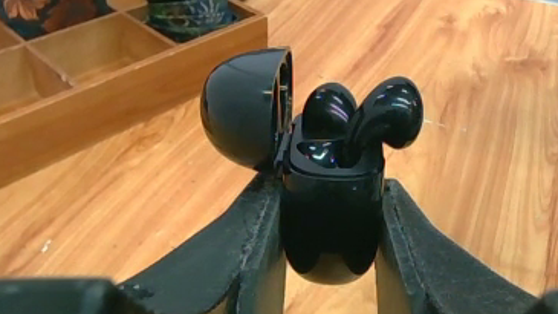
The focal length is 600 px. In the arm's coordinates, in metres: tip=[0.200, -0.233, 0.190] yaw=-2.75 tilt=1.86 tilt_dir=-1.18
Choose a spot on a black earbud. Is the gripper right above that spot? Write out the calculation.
Black earbud: at (389, 118)
Spot straight below the gripper: (332, 183)
Offset right in the image ~ 0.011 m
Offset up in the image ~ -0.019 m (measured parallel to the ground, though from here the point appears above the landing spot)
Image right, in the arm's axes = (cos(yaw), sin(yaw)) = (cos(-2.75), sin(-2.75)) = (-0.924, -0.382)
Image up, in the arm's axes = (-sin(yaw), cos(yaw)) = (0.382, -0.924)
Move = offset right * image right + offset up * image up = 0.011 * (-0.924, -0.382) + (-0.019) * (0.382, -0.924) = (-0.017, 0.013) m
Goal = tip + move = (0.200, -0.233) + (-0.017, 0.013) = (0.183, -0.220) m
Distance to move = sqrt((-0.017)**2 + 0.013**2) = 0.021 m
Lined up (within 0.02 m)? 0.021 >= 0.02, so no
